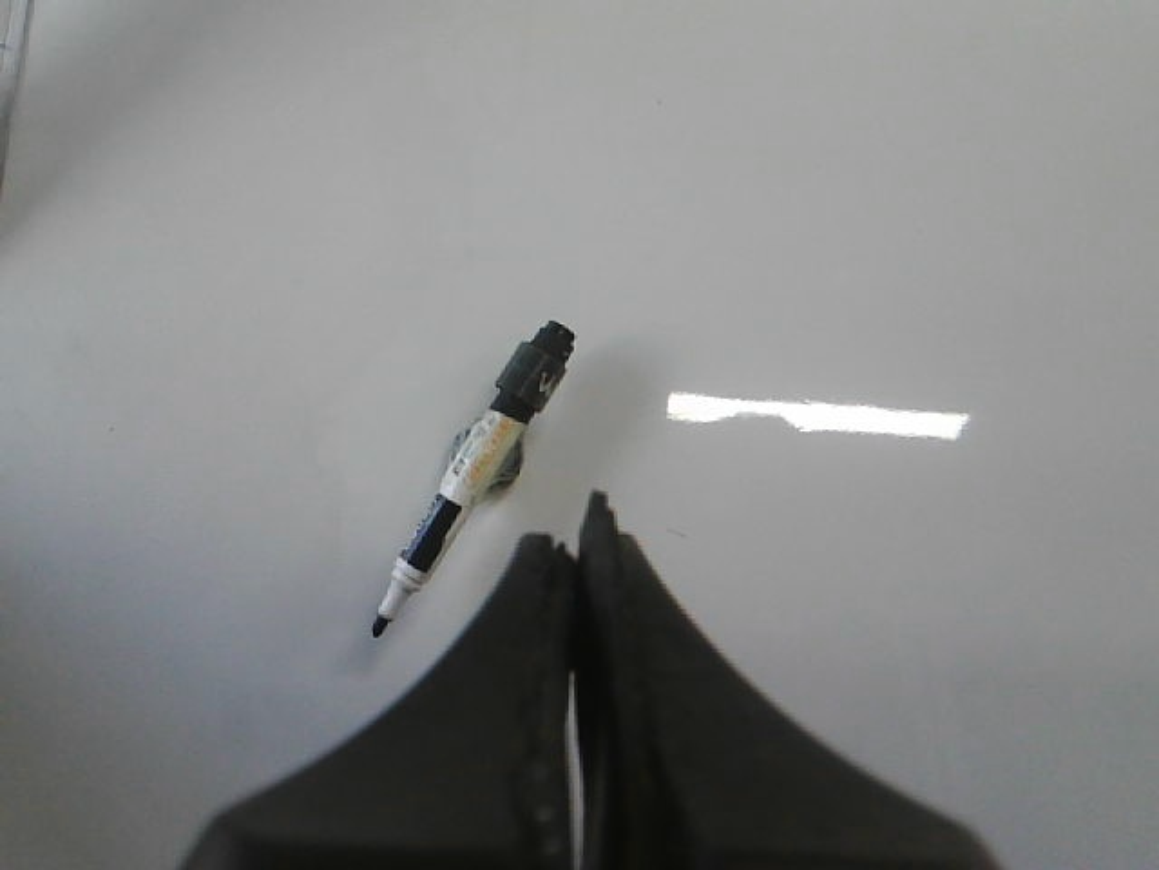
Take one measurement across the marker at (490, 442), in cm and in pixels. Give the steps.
Physical span ≈ 13.9 cm
Edges: (375, 635), (561, 325)
Apparent span = sqrt((561 - 375)^2 + (635 - 325)^2) = 362 px
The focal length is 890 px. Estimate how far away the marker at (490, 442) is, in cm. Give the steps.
Depth = focal length * physical span / apparent span = 890 * 13.9 / 362 = 34.2 cm
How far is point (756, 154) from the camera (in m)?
0.38
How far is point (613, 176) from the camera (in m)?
0.38
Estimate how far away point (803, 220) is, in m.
0.38
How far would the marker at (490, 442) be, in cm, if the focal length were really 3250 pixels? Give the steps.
Depth = focal length * physical span / apparent span = 3250 * 13.9 / 362 = 124.8 cm
